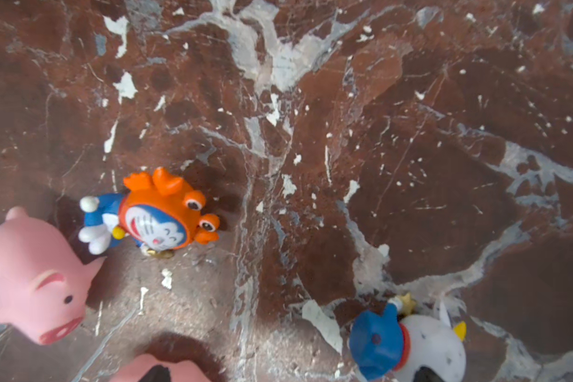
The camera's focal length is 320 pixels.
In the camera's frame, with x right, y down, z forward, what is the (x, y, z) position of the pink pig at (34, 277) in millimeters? (-92, 26, 115)
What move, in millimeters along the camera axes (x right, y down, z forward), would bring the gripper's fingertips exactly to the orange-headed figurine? (-45, -45, 20)
